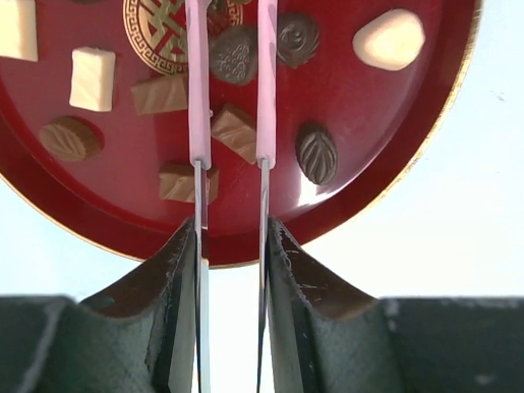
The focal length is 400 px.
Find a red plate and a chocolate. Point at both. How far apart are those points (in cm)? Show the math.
Red plate: at (32, 185), depth ≈ 26.0 cm
Chocolate: at (93, 77), depth ≈ 23.1 cm
Difference across the image ≈ 8.2 cm
Depth difference = 26.0 − 23.1 = 2.9 cm
Total distance = √(difference across the image² + depth difference²) = √(8.2² + 2.9²) = 8.7 cm
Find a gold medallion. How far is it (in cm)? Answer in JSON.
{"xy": [155, 22], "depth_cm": 23.0}
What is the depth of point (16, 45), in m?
0.23
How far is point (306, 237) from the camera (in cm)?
24.0
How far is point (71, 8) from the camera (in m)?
0.24
